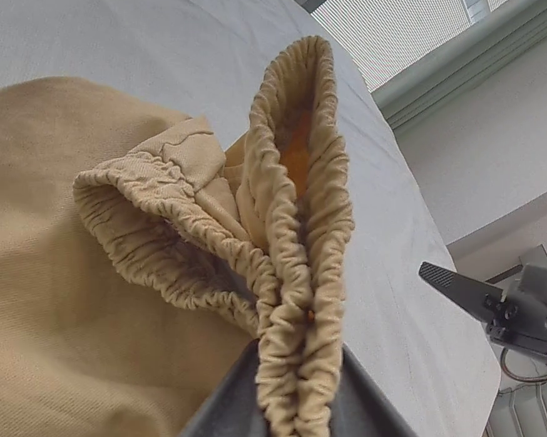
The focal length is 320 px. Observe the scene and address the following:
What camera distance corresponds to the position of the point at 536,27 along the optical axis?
127.2cm

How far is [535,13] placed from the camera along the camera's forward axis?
46.73 inches

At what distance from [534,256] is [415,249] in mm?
1791

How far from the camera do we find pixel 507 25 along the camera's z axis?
1254mm

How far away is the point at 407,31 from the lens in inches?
53.04

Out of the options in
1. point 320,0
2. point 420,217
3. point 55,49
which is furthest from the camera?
point 320,0

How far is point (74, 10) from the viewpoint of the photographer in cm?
23.6

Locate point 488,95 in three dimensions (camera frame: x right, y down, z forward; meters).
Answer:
(1.257, -0.689, 1.569)

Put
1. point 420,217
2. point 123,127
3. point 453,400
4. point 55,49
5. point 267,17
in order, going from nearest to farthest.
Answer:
point 123,127
point 55,49
point 453,400
point 267,17
point 420,217

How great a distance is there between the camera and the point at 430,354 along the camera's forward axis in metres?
0.467

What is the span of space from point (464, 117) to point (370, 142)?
1.273m

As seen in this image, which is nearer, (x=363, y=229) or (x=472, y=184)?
(x=363, y=229)

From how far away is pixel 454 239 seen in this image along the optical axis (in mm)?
1664

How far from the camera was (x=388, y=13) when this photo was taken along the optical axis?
1.241 m

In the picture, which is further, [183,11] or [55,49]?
[183,11]

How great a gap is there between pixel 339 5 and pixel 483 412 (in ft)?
4.786

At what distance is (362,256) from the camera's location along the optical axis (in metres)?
0.435

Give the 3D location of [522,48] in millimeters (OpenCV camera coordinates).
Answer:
(1441, -938, 1391)

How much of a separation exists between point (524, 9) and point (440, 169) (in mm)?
1010

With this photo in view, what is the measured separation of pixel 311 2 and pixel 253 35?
0.813m

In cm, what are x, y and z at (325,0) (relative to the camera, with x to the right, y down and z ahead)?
(21.1, -89.2, 114.0)

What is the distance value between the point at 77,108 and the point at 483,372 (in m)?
0.891
